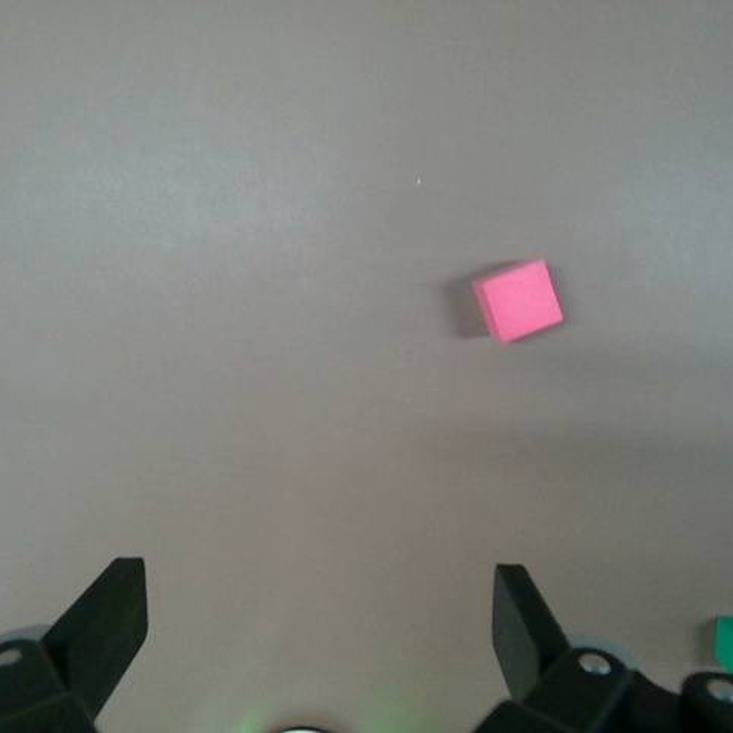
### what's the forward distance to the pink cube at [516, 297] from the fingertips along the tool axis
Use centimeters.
38.7

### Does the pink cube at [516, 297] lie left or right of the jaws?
right

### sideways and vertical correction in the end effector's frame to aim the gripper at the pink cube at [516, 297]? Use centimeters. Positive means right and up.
[15.5, 9.8]

